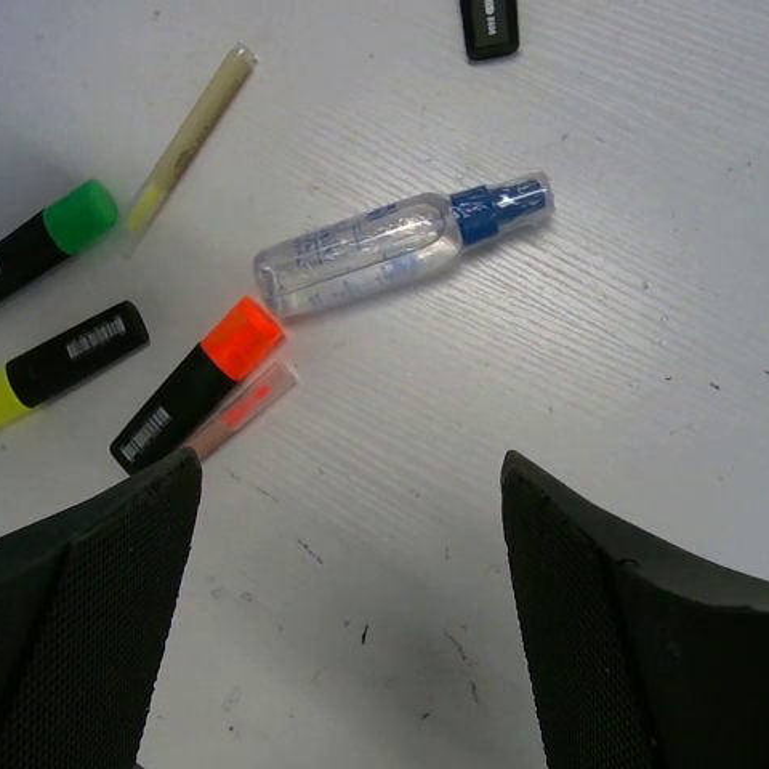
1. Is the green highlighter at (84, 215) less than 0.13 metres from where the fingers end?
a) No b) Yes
a
